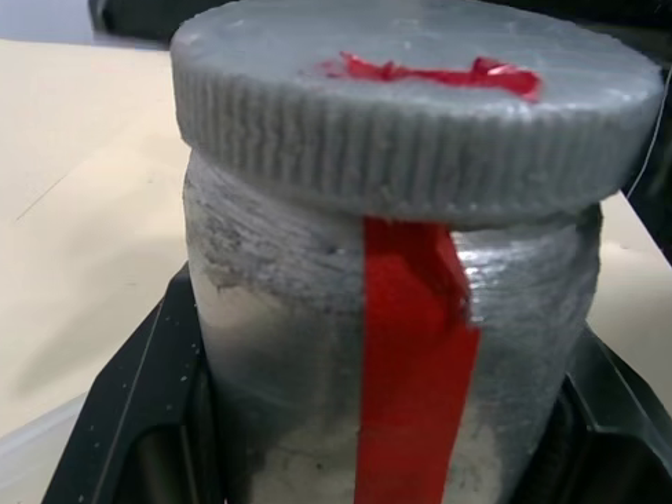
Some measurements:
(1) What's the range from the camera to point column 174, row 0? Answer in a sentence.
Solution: The photo places point column 174, row 0 at a depth of 7.6 centimeters.
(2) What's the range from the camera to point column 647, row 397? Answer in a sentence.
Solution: The photo places point column 647, row 397 at a depth of 6.3 centimeters.
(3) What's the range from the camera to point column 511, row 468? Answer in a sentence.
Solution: The photo places point column 511, row 468 at a depth of 6.2 centimeters.
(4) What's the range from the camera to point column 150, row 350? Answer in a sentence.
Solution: The photo places point column 150, row 350 at a depth of 6.4 centimeters.
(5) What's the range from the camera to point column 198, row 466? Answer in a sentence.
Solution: The photo places point column 198, row 466 at a depth of 6.2 centimeters.
